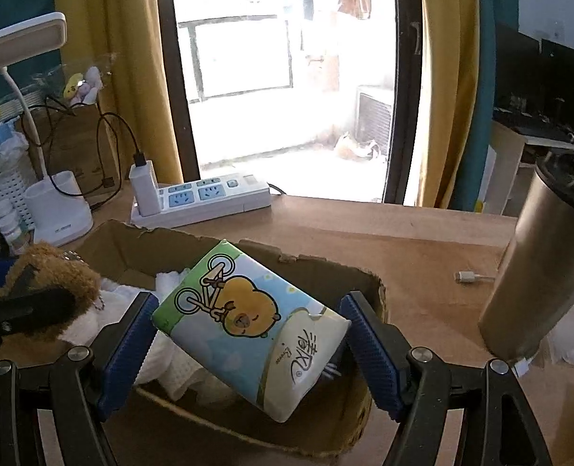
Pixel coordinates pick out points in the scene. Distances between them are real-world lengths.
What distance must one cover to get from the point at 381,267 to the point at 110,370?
27.4 centimetres

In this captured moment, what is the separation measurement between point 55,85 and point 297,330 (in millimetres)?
495

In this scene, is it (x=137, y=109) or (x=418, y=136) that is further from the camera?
(x=418, y=136)

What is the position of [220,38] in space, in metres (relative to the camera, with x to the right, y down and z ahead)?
(-0.370, -1.173, 1.453)

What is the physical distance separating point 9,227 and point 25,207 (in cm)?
7.1

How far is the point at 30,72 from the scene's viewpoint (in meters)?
0.374

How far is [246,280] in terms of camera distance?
10.9 cm

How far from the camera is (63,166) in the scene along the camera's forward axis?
366mm

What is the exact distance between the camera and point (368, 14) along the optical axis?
1112 millimetres

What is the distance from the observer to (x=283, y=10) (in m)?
1.162

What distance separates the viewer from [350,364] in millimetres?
193

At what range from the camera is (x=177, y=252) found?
244 mm

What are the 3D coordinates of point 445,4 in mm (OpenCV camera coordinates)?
(446, -576, 505)

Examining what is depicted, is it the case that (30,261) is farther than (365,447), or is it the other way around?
(365,447)

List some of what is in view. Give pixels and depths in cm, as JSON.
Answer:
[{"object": "cardboard box", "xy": [301, 423], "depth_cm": 17.2}]

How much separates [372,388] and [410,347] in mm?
18

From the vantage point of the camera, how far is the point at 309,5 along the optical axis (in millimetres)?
1074

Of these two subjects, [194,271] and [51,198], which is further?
[51,198]
